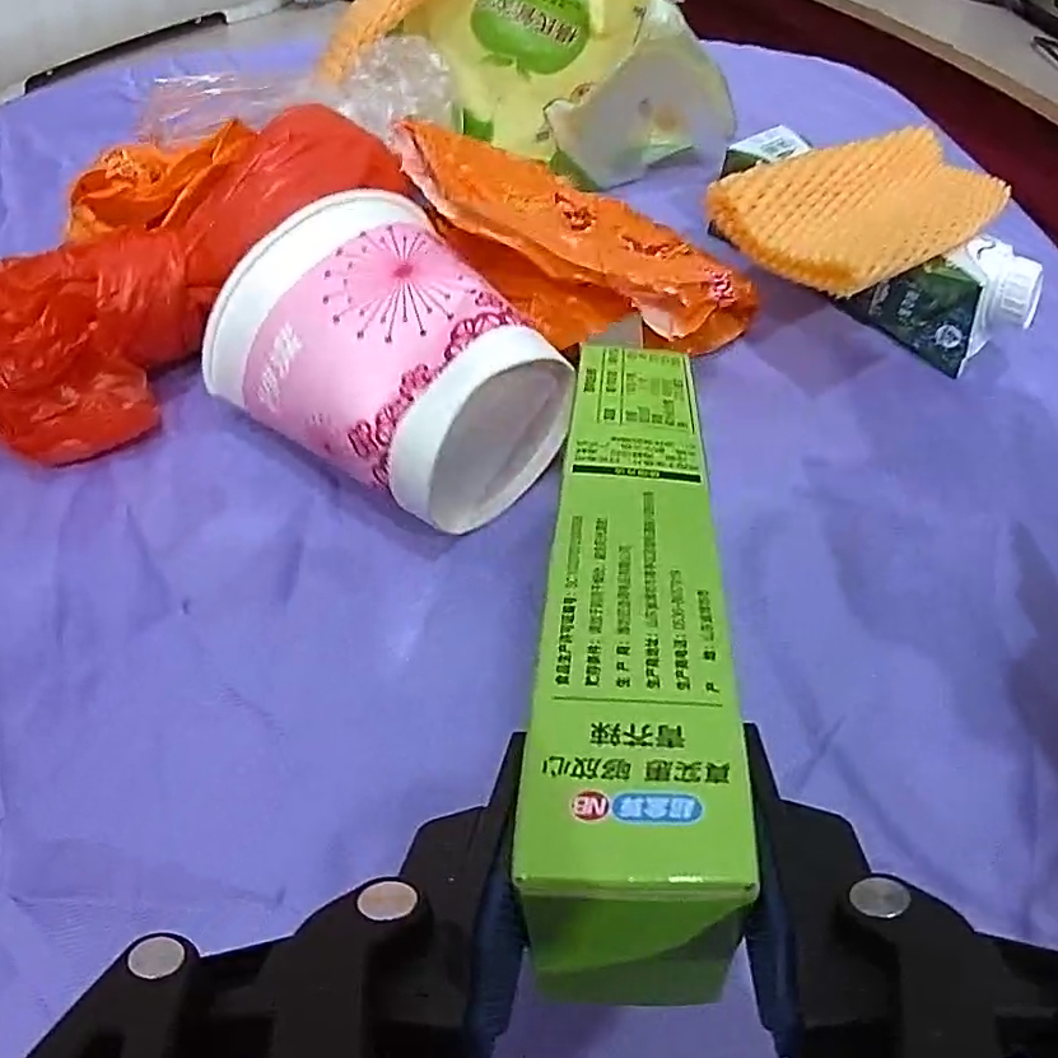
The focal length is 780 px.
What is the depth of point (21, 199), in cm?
27.2
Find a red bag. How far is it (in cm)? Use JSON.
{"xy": [51, 344], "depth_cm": 16.8}
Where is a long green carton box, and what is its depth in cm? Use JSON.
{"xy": [630, 815], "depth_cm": 9.0}
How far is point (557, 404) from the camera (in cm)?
18.9
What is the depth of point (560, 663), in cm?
10.8
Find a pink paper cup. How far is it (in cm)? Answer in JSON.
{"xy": [348, 332], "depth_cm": 17.2}
